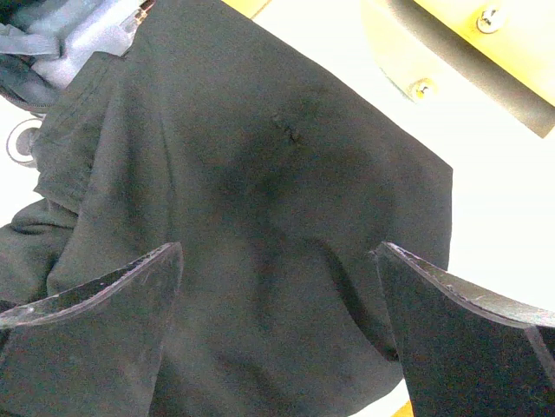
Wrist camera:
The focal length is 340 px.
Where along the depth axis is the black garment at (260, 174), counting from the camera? 178 millimeters
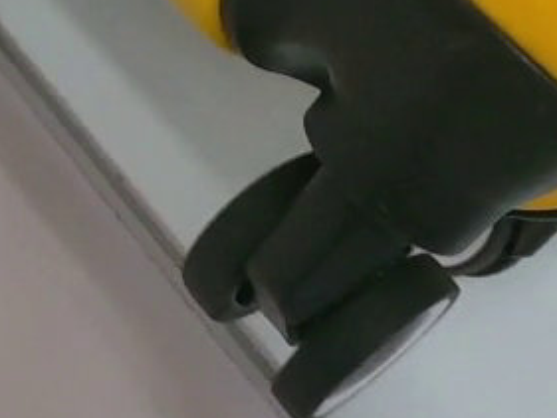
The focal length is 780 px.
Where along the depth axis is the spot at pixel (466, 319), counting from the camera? 354 millimeters
